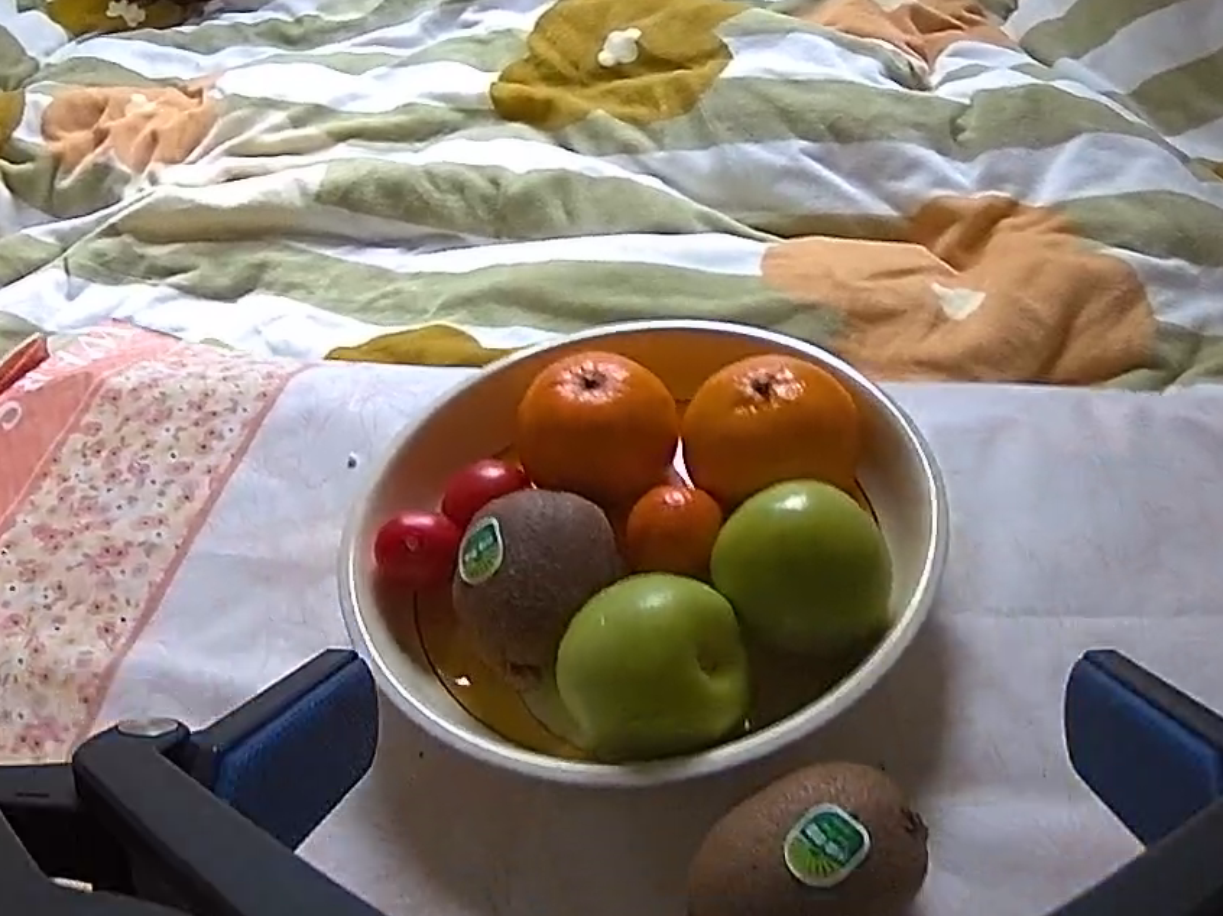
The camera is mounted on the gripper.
Cropping in from just one edge, from which edge, top or bottom, would the green fruit at column 652, row 655 survive longer than the kiwi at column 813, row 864?
Answer:
bottom
In a y-up frame laid over the photo, is the y component of the offset vector from the green fruit at column 652, row 655 toward the kiwi positive or negative?
Answer:
negative
Is the pixel column number of the kiwi higher than that of the image's centre column?
Answer:
yes
